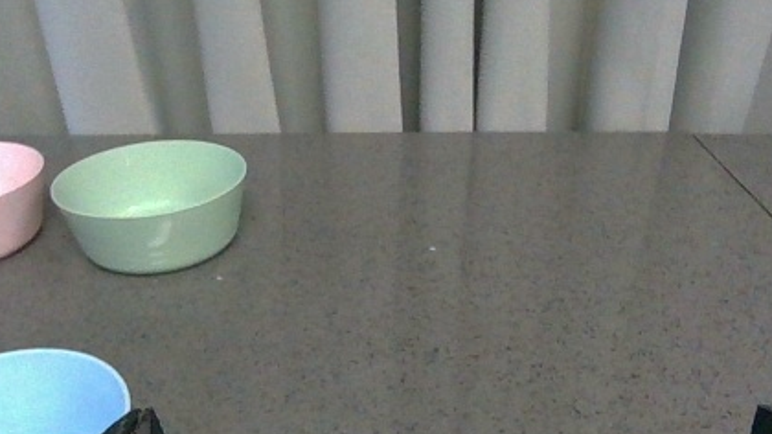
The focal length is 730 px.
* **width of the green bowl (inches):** 4.3
